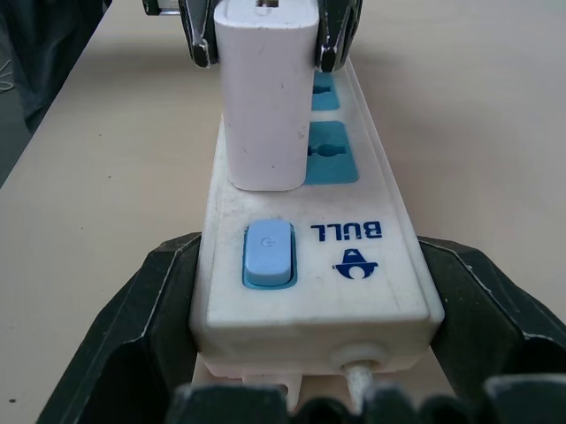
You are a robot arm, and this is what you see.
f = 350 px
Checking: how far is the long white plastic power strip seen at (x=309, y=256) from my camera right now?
~0.083 meters
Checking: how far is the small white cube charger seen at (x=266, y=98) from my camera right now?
~0.080 meters
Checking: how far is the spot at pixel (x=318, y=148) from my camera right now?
~0.111 meters
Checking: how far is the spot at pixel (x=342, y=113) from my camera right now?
~0.126 meters
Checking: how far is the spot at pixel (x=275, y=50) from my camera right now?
~0.073 meters
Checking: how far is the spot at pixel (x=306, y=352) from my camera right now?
~0.078 meters
